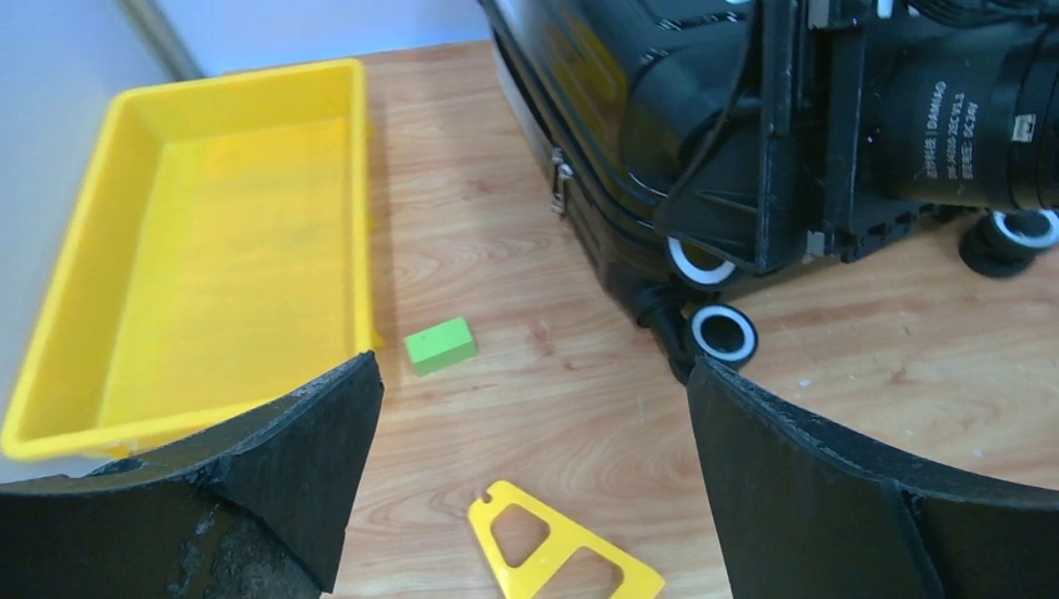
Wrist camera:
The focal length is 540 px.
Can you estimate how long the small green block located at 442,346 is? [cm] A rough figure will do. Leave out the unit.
5

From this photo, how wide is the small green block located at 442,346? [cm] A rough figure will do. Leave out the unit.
3

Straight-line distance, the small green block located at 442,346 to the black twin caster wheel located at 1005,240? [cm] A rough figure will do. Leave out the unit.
45

